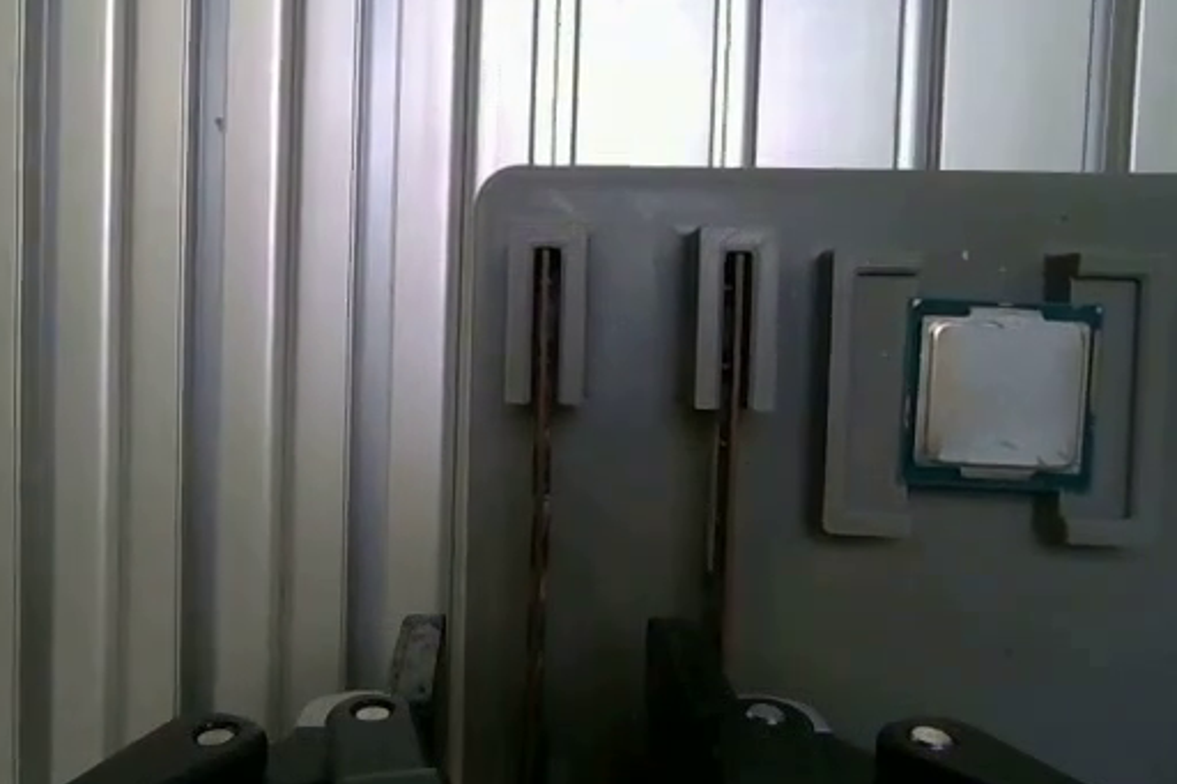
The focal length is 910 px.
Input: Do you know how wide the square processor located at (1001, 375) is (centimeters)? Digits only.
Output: 3.5
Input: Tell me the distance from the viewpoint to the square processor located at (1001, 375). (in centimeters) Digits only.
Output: 17.5
